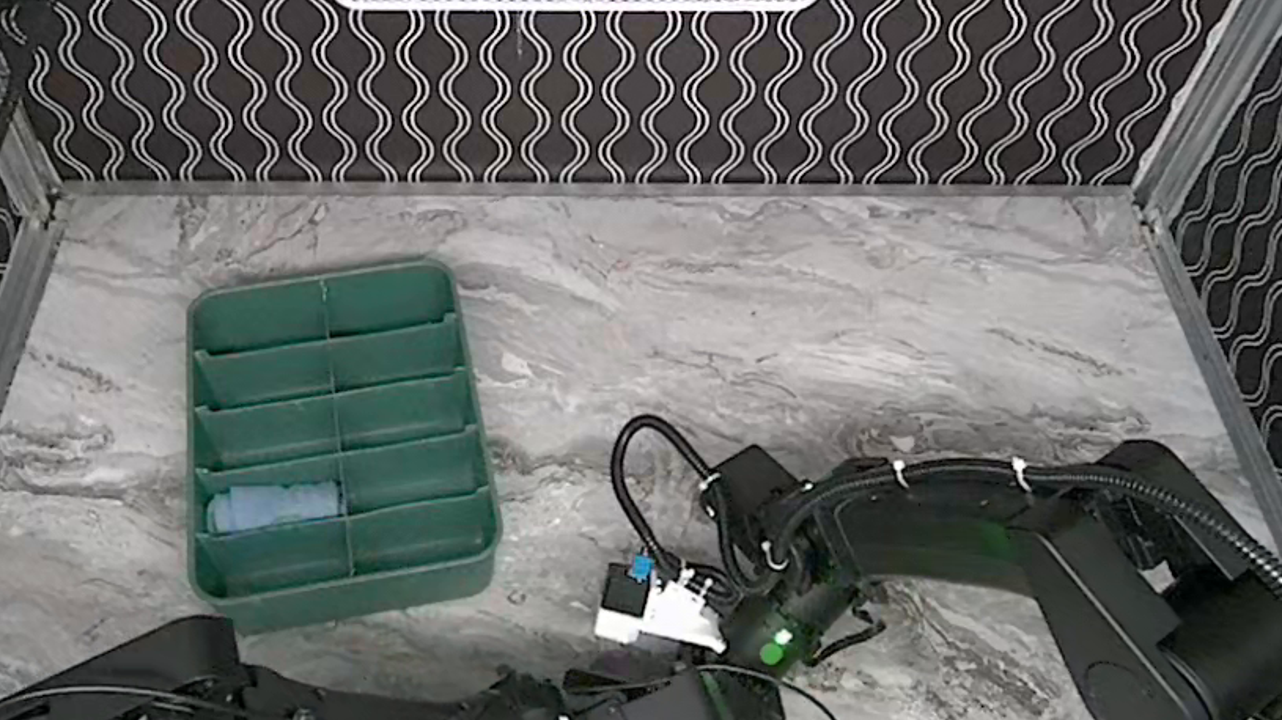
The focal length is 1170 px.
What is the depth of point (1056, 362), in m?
1.100
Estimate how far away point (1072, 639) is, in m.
0.527
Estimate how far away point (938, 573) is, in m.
0.634
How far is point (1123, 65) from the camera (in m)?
1.149
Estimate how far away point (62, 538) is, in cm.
98.1
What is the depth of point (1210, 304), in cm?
119.8
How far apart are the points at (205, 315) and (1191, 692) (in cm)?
78.8
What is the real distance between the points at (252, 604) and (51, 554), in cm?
21.7
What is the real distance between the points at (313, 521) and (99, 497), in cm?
20.6
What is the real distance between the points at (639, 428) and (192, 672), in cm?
45.4
